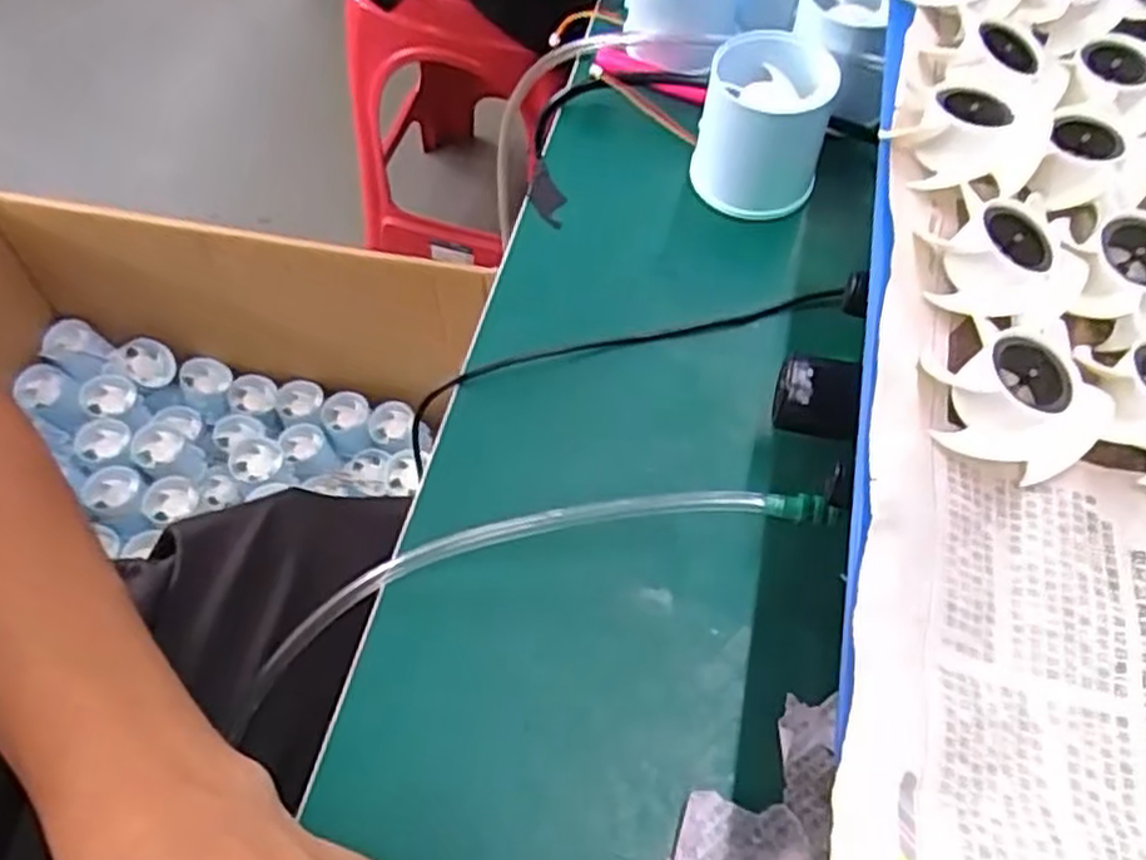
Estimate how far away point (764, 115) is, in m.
0.335
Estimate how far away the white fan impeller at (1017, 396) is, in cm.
20.8
